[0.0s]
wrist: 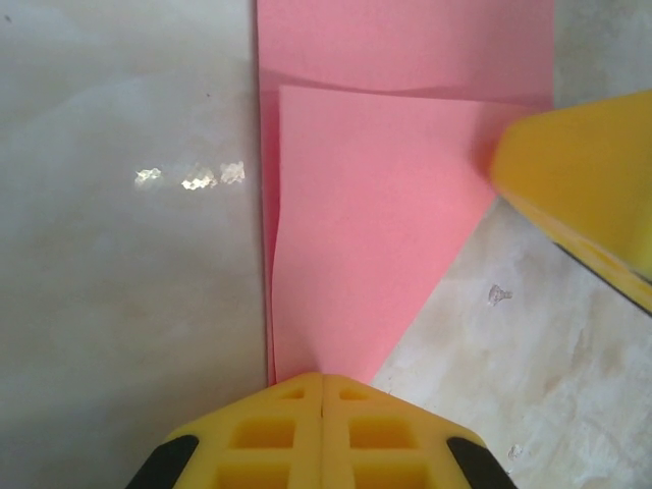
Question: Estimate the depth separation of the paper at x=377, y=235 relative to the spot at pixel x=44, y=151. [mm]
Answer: 36 mm.

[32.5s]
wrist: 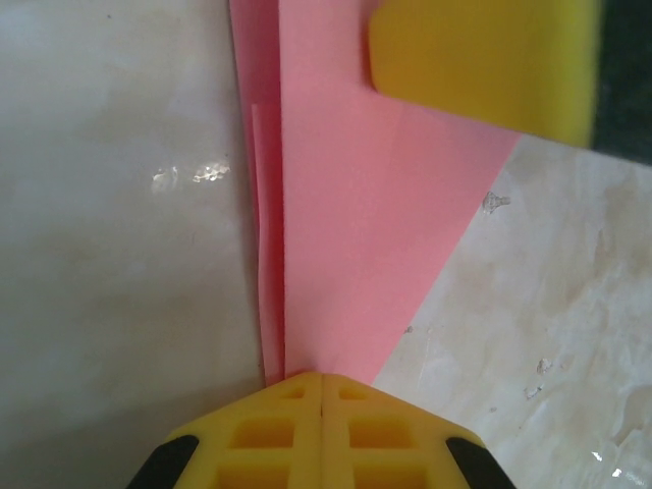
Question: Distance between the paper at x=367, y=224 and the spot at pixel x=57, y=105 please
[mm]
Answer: 65 mm.

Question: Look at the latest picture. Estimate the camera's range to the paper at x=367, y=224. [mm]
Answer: 96 mm.

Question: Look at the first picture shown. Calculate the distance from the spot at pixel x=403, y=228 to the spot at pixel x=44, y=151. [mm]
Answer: 74 mm.

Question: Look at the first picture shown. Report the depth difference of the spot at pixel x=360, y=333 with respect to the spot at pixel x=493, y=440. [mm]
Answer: -49 mm.

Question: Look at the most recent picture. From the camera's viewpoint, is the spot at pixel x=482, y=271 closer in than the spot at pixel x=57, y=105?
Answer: No.

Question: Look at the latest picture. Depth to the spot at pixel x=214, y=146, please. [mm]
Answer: 77 mm.

